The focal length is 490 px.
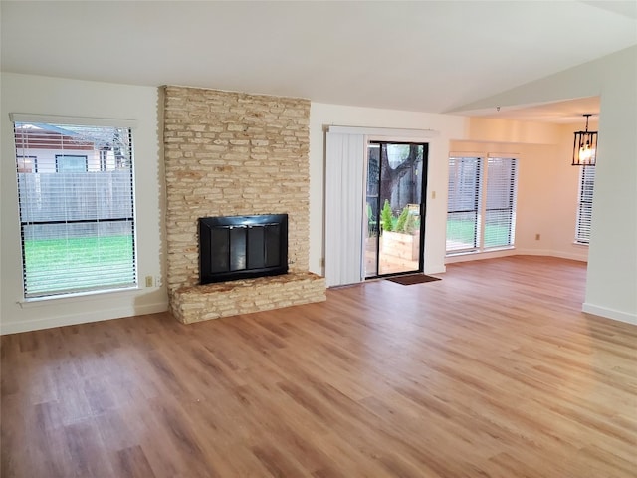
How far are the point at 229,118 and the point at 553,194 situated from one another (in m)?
6.66

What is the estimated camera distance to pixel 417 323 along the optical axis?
5.20 meters

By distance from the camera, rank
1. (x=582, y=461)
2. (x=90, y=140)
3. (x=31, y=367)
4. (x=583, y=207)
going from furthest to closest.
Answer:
(x=583, y=207) → (x=90, y=140) → (x=31, y=367) → (x=582, y=461)

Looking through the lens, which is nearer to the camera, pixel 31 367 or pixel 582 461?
pixel 582 461

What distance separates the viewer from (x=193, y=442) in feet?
9.48

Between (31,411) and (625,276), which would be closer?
(31,411)

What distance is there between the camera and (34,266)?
191 inches

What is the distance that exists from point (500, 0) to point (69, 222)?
14.6 feet

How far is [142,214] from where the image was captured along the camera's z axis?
208 inches

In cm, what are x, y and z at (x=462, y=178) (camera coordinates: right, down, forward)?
(251, -105, 865)

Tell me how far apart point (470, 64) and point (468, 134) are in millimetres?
2518

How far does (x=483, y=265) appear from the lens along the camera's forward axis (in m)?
8.46

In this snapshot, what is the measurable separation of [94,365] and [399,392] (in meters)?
2.46

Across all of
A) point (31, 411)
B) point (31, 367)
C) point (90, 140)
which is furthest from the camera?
point (90, 140)

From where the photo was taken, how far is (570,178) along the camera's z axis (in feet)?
29.9

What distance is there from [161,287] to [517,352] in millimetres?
3703

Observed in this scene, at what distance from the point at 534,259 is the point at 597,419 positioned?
633 centimetres

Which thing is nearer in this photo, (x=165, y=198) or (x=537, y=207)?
(x=165, y=198)

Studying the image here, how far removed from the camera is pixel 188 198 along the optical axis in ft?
17.7

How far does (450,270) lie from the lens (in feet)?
26.3

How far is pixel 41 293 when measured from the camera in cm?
488

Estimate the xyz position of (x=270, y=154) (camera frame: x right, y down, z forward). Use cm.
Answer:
(-58, -101, 592)

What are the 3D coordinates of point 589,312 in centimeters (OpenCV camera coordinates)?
(307, 83, 560)
